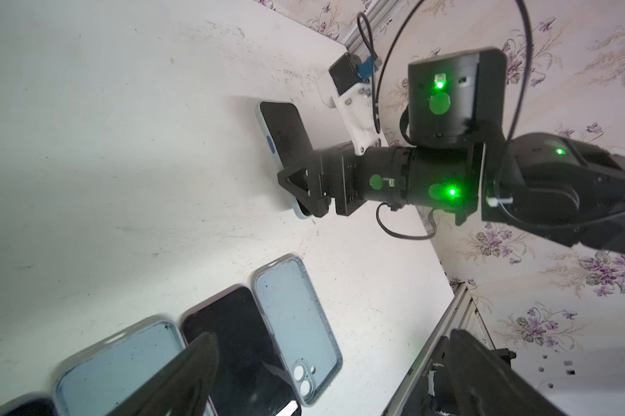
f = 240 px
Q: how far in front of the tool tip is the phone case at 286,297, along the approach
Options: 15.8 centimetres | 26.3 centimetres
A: 15.8 centimetres
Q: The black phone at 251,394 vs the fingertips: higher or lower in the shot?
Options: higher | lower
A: lower
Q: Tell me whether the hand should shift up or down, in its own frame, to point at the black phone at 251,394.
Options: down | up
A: down
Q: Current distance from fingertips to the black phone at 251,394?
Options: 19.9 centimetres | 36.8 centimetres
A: 19.9 centimetres
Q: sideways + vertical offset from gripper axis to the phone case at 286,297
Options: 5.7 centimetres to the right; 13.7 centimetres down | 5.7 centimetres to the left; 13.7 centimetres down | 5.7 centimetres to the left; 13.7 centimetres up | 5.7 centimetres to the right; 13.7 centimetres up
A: 5.7 centimetres to the left; 13.7 centimetres down
